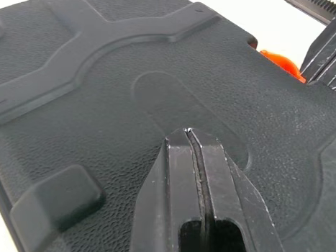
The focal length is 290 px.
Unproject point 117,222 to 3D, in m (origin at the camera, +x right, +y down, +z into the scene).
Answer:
(-0.017, 0.032, 0.093)

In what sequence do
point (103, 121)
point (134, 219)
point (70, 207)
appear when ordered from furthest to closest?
point (103, 121) → point (70, 207) → point (134, 219)

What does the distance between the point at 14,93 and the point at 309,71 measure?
0.150 meters

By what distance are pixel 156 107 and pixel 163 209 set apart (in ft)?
0.220

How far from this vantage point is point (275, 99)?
13.0 centimetres

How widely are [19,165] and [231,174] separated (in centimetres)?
7.8

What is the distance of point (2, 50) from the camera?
0.445 feet

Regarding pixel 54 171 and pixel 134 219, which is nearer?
pixel 134 219

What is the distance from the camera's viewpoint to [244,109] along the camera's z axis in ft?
0.411

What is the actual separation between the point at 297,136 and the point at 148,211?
83mm

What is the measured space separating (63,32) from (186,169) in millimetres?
113

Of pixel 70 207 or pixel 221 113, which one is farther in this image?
pixel 221 113

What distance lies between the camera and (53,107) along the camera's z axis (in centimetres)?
11.8

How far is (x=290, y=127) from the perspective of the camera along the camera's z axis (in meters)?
0.121

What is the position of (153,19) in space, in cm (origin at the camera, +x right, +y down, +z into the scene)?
(-0.8, -5.9, 15.6)

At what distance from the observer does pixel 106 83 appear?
0.128 m

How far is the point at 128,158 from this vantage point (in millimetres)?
106

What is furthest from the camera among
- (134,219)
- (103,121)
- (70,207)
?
(103,121)

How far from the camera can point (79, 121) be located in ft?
0.377

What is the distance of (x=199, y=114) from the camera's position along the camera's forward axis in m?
0.122

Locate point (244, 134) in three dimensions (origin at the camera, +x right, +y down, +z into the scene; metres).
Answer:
(0.031, 0.003, 0.118)

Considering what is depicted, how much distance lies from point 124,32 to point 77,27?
2.4cm

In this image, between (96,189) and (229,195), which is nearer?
(229,195)
